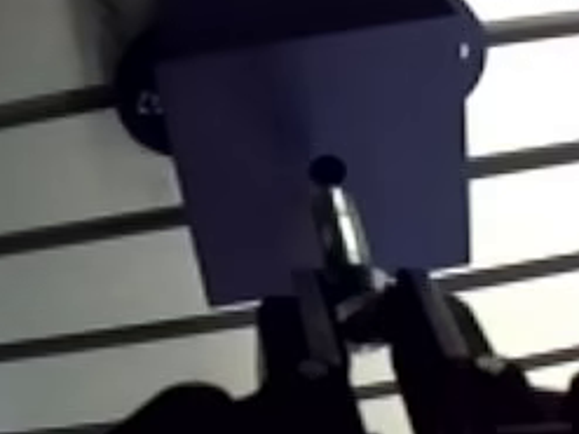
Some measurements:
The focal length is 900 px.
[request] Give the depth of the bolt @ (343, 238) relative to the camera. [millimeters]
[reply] 193 mm, roughly.
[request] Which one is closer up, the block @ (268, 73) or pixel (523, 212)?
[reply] Closer: the block @ (268, 73)
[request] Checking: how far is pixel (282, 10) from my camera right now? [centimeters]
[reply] 22.7 cm.
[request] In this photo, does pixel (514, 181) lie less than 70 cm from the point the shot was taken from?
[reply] Yes.
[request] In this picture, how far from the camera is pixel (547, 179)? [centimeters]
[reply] Its depth is about 32.1 cm.
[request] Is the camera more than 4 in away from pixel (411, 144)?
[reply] Yes.
